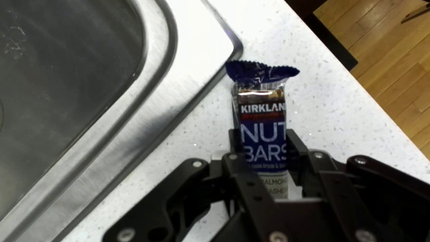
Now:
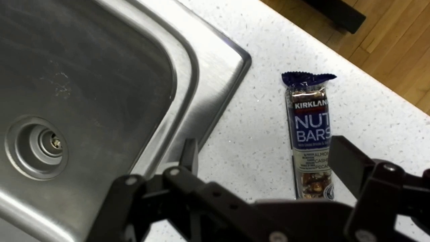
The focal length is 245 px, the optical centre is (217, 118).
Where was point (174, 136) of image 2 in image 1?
[127, 124]
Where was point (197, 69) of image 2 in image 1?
[174, 46]
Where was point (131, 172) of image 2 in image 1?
[63, 159]
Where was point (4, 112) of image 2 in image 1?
out of view
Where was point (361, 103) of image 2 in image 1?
[360, 132]
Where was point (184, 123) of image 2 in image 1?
[143, 110]
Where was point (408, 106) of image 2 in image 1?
[411, 148]
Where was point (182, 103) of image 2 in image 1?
[147, 84]
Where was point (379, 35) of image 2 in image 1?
[366, 83]
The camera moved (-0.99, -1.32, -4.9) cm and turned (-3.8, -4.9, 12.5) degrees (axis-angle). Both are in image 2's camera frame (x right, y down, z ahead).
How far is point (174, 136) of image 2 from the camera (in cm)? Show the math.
Same point in image 1: (127, 124)
Lens distortion: small
With the camera's turn undone = (127, 124) rotated by (3.8, 4.9, -12.5) degrees = (152, 124)
Parallax in x = 152 − 174 = -22 px
Pixels from centre = 152 − 217 = -65 px
Depth = (focal length × move right − pixels from centre × move ahead) ÷ parallax = (245 × (-0.99) − (-65) × (-4.9)) ÷ (-22) = (-242.55 − 318.5) ÷ (-22) = -561.05 ÷ (-22) = 25.5 cm
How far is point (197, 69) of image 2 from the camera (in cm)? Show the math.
Same point in image 1: (174, 46)
Lens distortion: small
With the camera's turn undone = (174, 46) rotated by (3.8, 4.9, -12.5) degrees = (178, 38)
Parallax in y = 38 − 69 = -31 px
Pixels from centre = 38 − 118 = -80 px
Depth = (focal length × move down − pixels from centre × move ahead) ÷ parallax = (245 × (-1.32) − (-80) × (-4.9)) ÷ (-31) = (-323.4 − 392) ÷ (-31) = -715.4 ÷ (-31) = 23.1 cm
